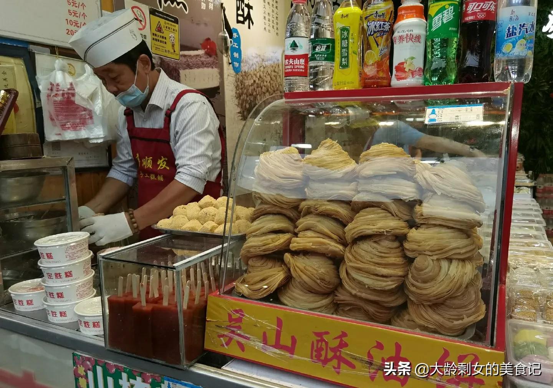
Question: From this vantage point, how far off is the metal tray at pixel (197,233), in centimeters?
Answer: Depth: 124.2cm.

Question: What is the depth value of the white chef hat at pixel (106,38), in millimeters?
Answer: Its depth is about 1874mm.

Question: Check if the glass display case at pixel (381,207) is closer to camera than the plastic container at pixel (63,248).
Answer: yes

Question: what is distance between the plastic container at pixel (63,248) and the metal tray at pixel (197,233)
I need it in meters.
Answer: I'd say 0.325m.

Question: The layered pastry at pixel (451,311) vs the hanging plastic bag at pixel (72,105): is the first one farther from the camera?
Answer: no

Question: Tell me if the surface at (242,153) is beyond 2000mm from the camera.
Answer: no

